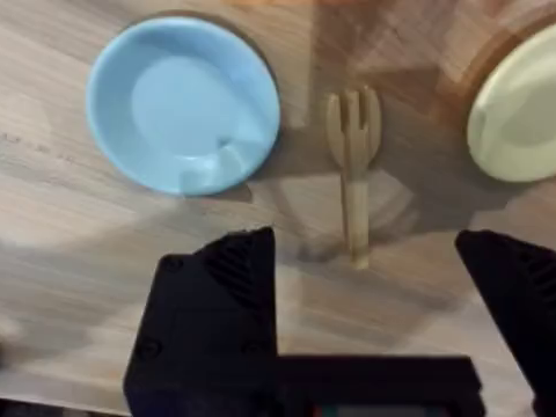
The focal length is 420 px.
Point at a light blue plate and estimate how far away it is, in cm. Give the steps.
Position in the image: (184, 111)
Opposite edges: (115, 38), (251, 174)
Size in the image = √((251 - 115)² + (174 - 38)²) = 192 px
Actual size ≈ 7.8 cm
Distance from the camera = focal length × actual size / size in the image = 420 × 7.8 / 192 = 17.1 cm
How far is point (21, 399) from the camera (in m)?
0.309
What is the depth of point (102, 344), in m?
0.280
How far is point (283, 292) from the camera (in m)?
0.267
